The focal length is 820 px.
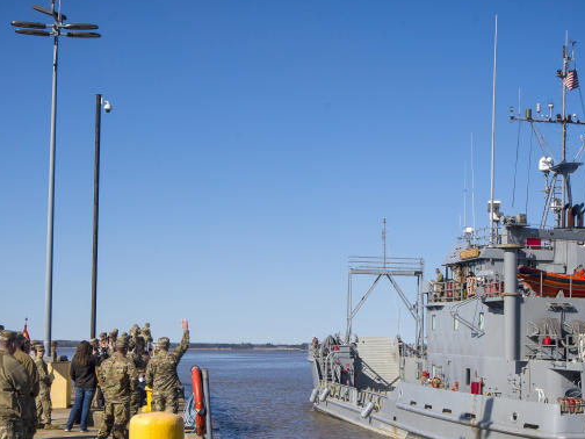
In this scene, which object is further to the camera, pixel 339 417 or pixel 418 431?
pixel 339 417

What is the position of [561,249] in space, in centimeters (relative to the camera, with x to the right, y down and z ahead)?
(788, 89, 2433)

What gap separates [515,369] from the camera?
2017 cm

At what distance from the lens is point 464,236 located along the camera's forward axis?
86.0 ft

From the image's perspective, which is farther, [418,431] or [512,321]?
[418,431]

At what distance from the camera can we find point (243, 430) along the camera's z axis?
30422mm

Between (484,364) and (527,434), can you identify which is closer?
(527,434)

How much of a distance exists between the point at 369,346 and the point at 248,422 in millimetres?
7523

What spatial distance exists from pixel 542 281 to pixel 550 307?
2.80ft

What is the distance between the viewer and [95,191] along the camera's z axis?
2271cm

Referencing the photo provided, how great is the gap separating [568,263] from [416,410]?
20.3 feet

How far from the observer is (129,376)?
11.3m

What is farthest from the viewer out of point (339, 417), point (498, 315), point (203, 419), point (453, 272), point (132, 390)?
point (339, 417)

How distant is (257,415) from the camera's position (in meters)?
38.2

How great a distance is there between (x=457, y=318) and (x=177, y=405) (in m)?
13.5

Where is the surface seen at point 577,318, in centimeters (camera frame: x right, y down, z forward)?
(730, 256, 2116)

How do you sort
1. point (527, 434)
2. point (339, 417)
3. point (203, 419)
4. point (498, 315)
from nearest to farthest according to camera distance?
point (203, 419), point (527, 434), point (498, 315), point (339, 417)

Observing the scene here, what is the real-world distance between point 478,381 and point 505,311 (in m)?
2.60

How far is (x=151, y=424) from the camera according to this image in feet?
19.4

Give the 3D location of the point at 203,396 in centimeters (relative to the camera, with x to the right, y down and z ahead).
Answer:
(-86, 172, 791)

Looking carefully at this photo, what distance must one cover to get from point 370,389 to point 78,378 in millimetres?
21121

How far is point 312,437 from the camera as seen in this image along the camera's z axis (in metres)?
27.8

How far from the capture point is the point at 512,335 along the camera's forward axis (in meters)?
20.3
